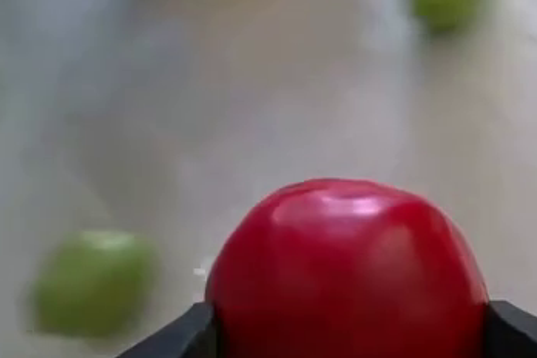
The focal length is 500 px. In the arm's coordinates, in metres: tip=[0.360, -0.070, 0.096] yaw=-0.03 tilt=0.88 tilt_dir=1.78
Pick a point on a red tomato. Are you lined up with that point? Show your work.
Red tomato: pixel (347, 318)
Where the gripper would land if it went straight down: (360, 324)
Error right in the image ~ 0.001 m
Error up in the image ~ -0.004 m
Image right, in the arm's axes = (cos(yaw), sin(yaw)) = (cos(-0.03), sin(-0.03)) = (1.000, -0.030)
Image up, in the arm's axes = (-sin(yaw), cos(yaw)) = (0.030, 1.000)
Move = error right * image right + error up * image up = 0.001 * (1.000, -0.030) + (-0.004) * (0.030, 1.000) = (0.001, -0.004) m
New position = tip + move = (0.360, -0.070) + (0.001, -0.004) = (0.361, -0.074) m
Length of the move = sqrt(0.001**2 + (-0.004)**2) = 0.004 m
Lined up (within 0.02 m)? 0.004 < 0.02, so yes
